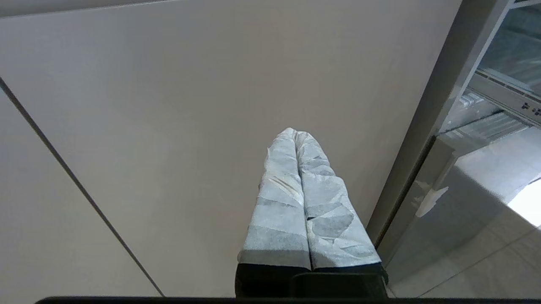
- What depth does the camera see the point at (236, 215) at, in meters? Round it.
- Estimated at 0.44 m.
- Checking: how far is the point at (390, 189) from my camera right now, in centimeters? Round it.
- Estimated at 62 cm.
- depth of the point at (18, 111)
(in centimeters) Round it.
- Estimated at 21 cm.
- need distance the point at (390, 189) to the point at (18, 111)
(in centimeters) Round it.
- Around 63 cm, point to point.
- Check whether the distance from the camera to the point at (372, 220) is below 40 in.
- yep
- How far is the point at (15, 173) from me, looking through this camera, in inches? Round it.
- Roughly 9 in from the viewpoint.
